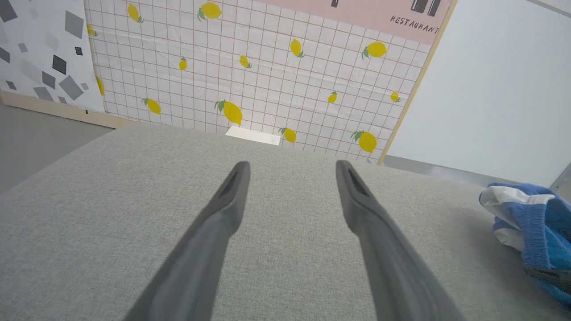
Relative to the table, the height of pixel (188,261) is 14.2 cm.
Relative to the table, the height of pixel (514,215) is 6.5 cm.
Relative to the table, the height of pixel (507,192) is 7.7 cm.
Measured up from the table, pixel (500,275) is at 0.0 cm.
